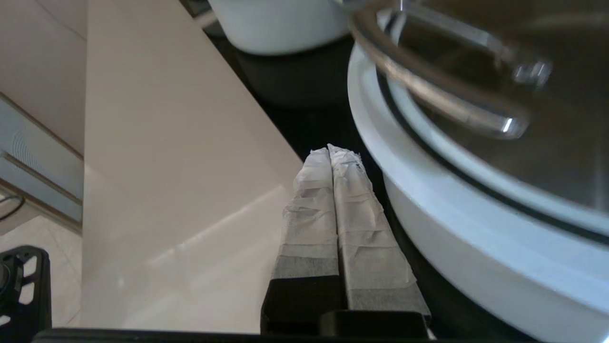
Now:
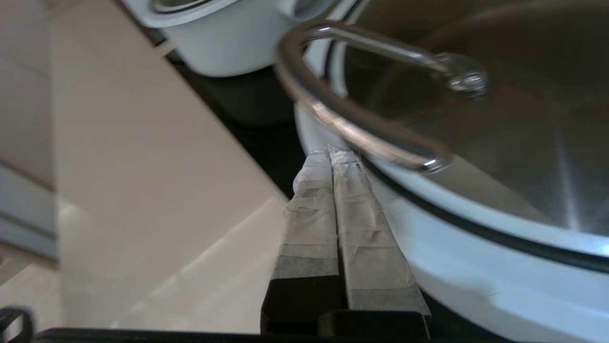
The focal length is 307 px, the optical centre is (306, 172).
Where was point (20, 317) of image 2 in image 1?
[35, 257]
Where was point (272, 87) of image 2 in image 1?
[309, 71]
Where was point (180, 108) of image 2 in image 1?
[214, 80]
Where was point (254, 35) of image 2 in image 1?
[300, 17]
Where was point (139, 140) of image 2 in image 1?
[170, 105]
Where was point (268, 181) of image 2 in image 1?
[297, 159]
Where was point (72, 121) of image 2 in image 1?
[105, 80]
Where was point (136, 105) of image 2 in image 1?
[170, 72]
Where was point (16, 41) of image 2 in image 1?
out of view
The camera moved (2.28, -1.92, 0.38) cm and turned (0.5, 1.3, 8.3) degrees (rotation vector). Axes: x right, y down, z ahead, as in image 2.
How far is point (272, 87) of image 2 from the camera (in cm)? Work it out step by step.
Match in image 1: (309, 71)
Lens distortion: small
Corrected for the turn = (309, 71) rotated by (-0.5, -1.3, -8.3) degrees = (288, 75)
Disparity in x = 288 - 272 = 16 px
Pixels from centre = 288 - 306 = -18 px
Depth = (focal length * move right - pixels from centre * move ahead) / disparity = (307 * 2.28 - (-18) * 0.38) / 16 = (699.96 - (-6.84)) / 16 = 706.8 / 16 = 44.2 cm
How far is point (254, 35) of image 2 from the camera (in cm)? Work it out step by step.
Match in image 1: (300, 17)
Lens distortion: small
Corrected for the turn = (300, 17) rotated by (-0.5, -1.3, -8.3) degrees = (271, 23)
Disparity in x = 271 - 254 = 17 px
Pixels from centre = 271 - 306 = -35 px
Depth = (focal length * move right - pixels from centre * move ahead) / disparity = (307 * 2.28 - (-35) * 0.38) / 17 = (699.96 - (-13.3)) / 17 = 713.26 / 17 = 42.0 cm
